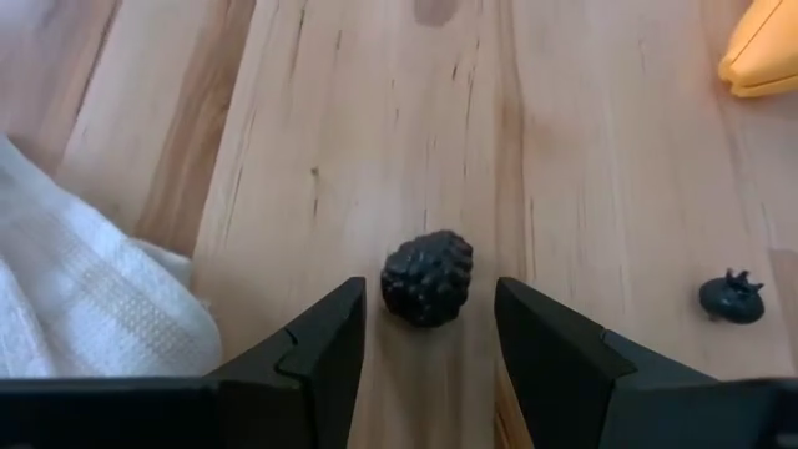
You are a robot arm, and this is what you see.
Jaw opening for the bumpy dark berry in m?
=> ~0.024 meters
